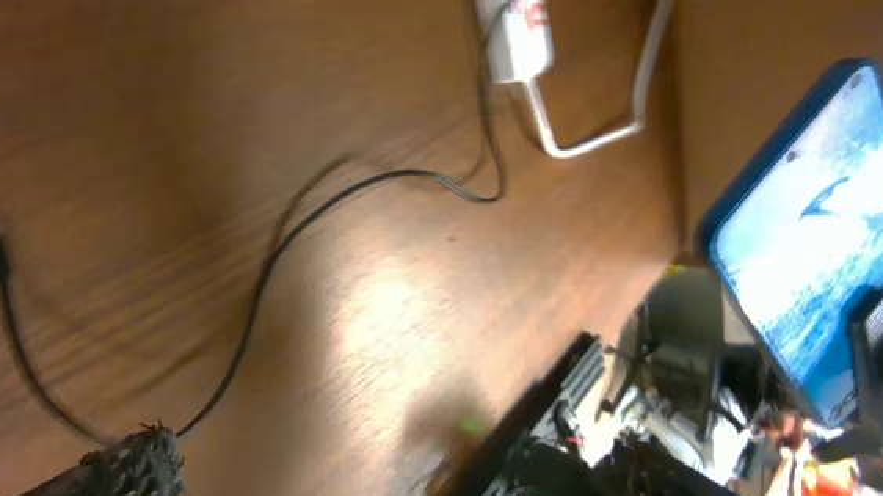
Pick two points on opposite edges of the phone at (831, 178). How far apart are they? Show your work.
Actual size ~ 9.9 cm
Edges: (765, 349), (876, 65)
Apparent size = sqrt((876 - 765)**2 + (349 - 65)**2) = 305 px
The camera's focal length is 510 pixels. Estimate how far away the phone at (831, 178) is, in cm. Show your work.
Depth = focal length * actual size / apparent size = 510 * 9.9 / 305 = 16.6 cm
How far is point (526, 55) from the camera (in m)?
0.452
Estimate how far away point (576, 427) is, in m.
0.602
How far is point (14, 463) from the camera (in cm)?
26.0
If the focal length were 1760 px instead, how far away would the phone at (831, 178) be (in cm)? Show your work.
Depth = focal length * actual size / apparent size = 1760 * 9.9 / 305 = 57.1 cm
